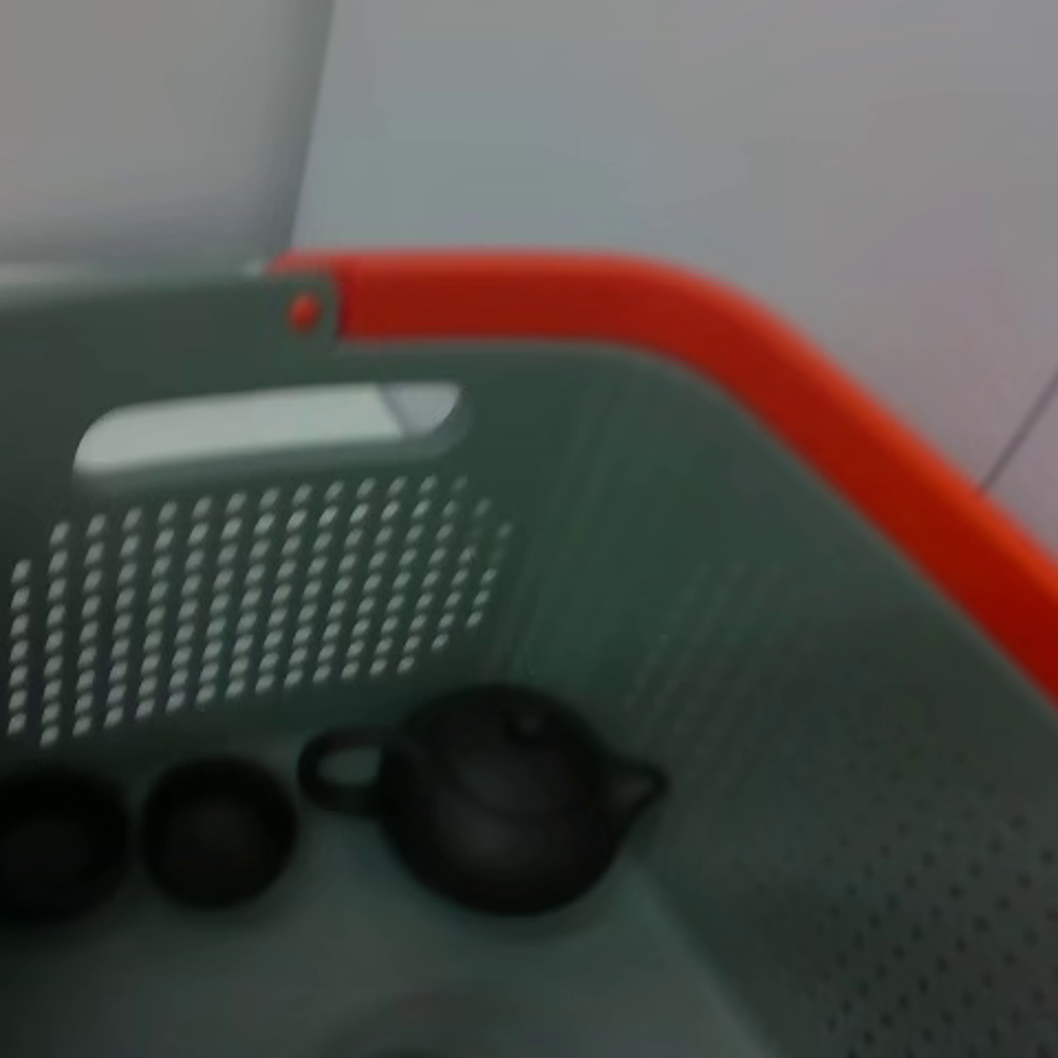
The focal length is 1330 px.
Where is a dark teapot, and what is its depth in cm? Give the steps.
Location: (508, 805)
Edges: (410, 870), (540, 694)
Apparent size = √((540 - 410)² + (870 - 694)²) = 219 px
Physical size ≈ 7.0 cm
Depth = focal length · physical size / apparent size = 1330 · 7.0 / 219 = 42.5 cm
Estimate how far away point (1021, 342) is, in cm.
39.4
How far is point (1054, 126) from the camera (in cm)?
37.9
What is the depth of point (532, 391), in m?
0.39
